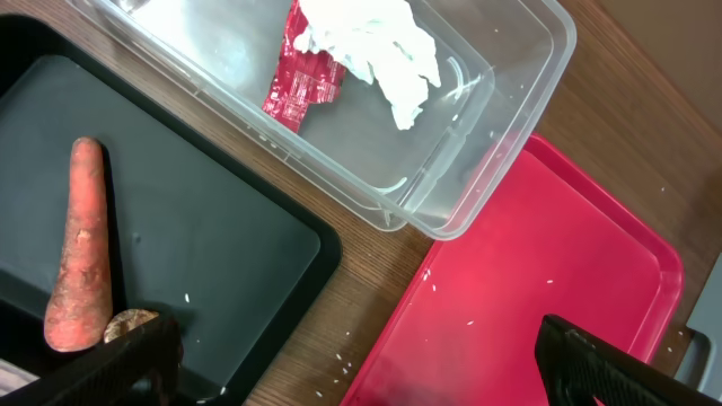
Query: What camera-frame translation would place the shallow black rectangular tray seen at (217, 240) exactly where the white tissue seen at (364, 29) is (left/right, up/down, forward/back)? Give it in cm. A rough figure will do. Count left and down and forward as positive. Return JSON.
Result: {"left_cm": -12, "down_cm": -16, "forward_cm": -1}
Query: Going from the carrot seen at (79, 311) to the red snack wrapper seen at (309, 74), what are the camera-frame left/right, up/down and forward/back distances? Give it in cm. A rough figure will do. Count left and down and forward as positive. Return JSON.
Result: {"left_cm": -15, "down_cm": -17, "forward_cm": 5}
